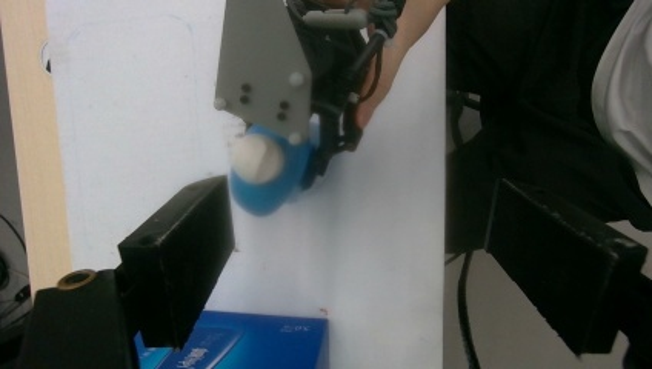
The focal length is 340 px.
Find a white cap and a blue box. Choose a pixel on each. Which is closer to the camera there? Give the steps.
White cap: at (257, 154), depth ≈ 21.4 cm
Blue box: at (236, 342), depth ≈ 36.8 cm
Compare the depths: 21.4 < 36.8
Closer: white cap
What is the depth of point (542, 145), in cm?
45.7
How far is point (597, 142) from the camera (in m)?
0.427
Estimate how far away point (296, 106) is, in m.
0.164
